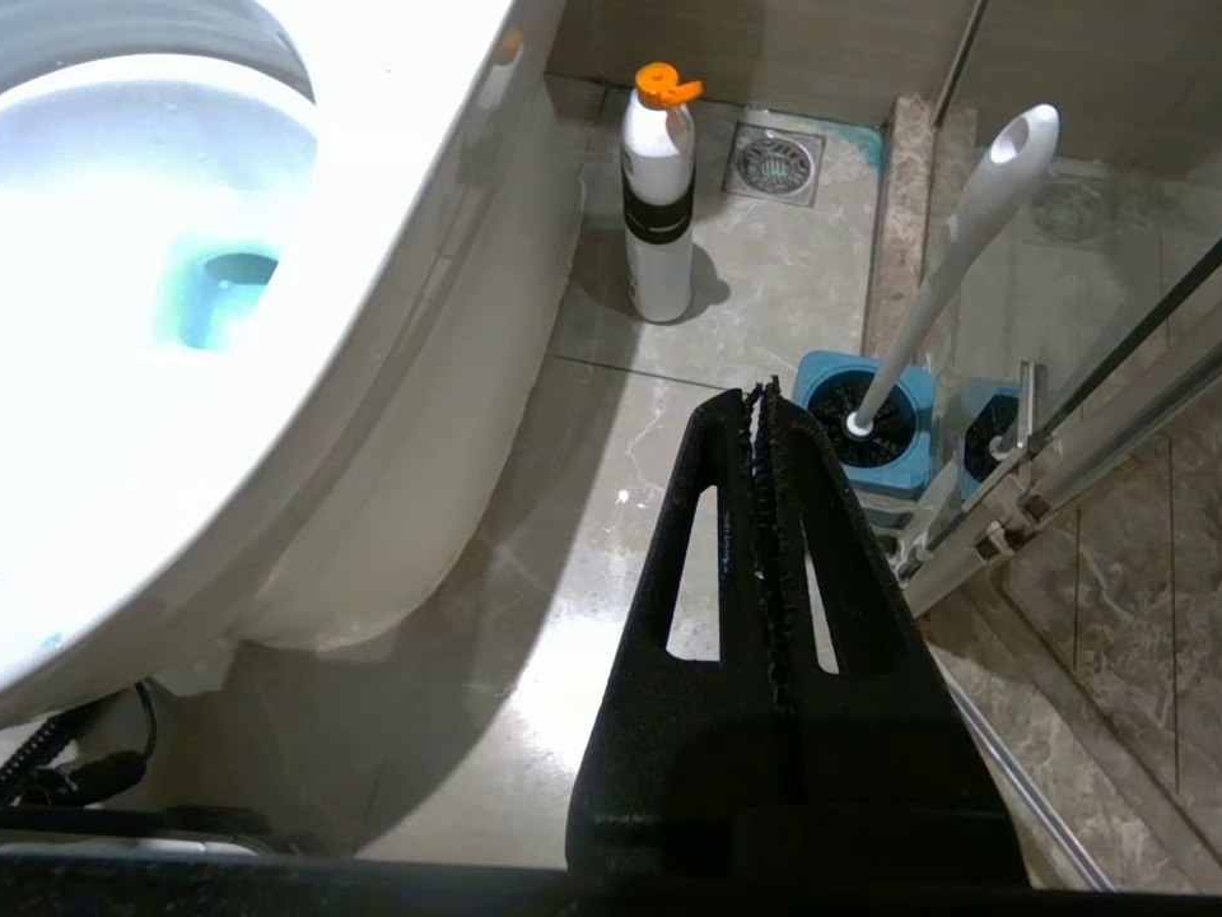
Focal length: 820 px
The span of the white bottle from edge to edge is 5.5 centimeters.
